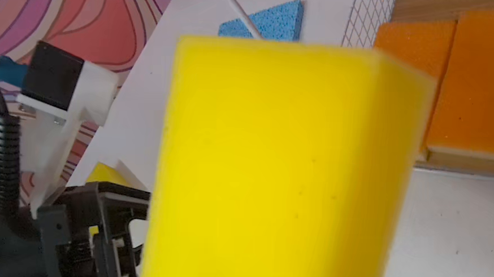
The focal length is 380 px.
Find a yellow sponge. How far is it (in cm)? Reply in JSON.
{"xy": [293, 126], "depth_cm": 8.1}
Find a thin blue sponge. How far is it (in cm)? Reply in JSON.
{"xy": [278, 20], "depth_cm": 45.4}
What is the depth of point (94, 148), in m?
0.591
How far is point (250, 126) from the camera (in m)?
0.087
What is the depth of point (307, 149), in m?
0.079
